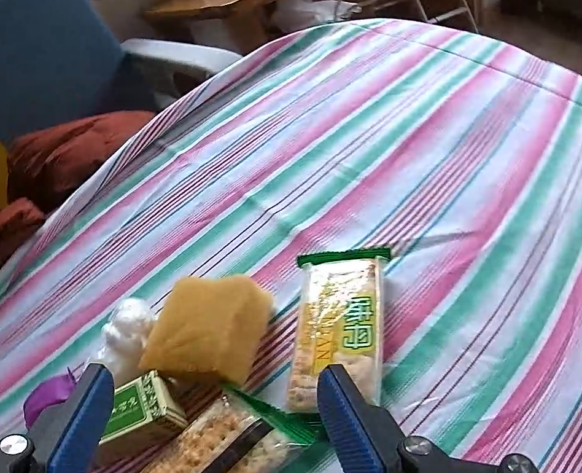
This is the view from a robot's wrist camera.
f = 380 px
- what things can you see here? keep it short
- striped cloth, clear packets with green ends, yellow-brown block, green box, white lump, something purple, reddish cushion, gripper fingers
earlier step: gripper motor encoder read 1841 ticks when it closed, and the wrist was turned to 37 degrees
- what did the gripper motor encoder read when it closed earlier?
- it read 1841 ticks.
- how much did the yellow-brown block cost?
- can't tell from a photo
- Pixel (x=145, y=187) and the green box located at (x=143, y=407): which of them is farther from the lens?
- Pixel (x=145, y=187).
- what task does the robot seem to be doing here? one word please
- grasping
